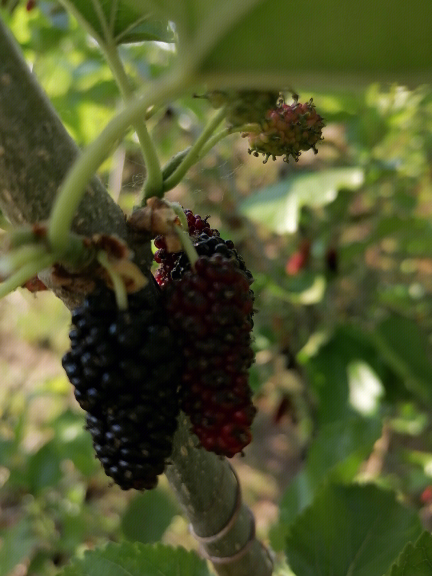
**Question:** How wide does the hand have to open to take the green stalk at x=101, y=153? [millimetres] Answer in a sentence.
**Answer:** The width of the green stalk at x=101, y=153 is 2 mm.

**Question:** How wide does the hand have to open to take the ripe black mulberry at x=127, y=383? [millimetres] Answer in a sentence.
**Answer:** The width of the ripe black mulberry at x=127, y=383 is 14 mm.

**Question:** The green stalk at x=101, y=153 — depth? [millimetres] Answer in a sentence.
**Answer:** Measured from the camera, the green stalk at x=101, y=153 is 83 mm away.

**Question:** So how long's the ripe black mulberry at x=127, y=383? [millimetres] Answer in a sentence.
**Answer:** Measured along its longest side, the ripe black mulberry at x=127, y=383 is about 27 mm.

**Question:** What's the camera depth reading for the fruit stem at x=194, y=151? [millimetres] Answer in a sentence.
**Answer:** Looking through the camera, the fruit stem at x=194, y=151 is about 108 mm away.

